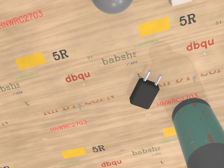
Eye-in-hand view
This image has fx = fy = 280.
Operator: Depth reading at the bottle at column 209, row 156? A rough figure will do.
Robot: about 34 centimetres
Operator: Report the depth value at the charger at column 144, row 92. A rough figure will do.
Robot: about 43 centimetres
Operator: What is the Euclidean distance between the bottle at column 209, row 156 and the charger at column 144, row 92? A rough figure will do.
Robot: about 14 centimetres
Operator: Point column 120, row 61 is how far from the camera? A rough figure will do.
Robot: about 42 centimetres
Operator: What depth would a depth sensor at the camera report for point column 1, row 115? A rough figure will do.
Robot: about 47 centimetres
